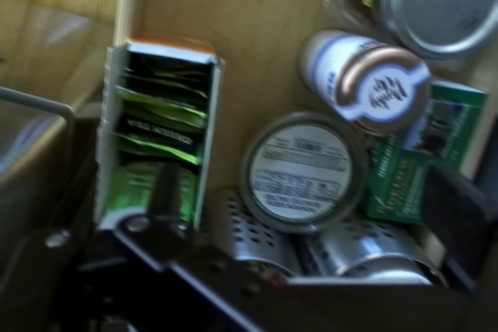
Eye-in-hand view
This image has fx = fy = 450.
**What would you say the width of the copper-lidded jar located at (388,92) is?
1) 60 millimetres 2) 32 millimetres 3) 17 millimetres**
1)

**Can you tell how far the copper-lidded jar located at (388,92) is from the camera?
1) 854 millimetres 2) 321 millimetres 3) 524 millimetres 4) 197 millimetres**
2)

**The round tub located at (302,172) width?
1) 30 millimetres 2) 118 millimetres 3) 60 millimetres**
2)

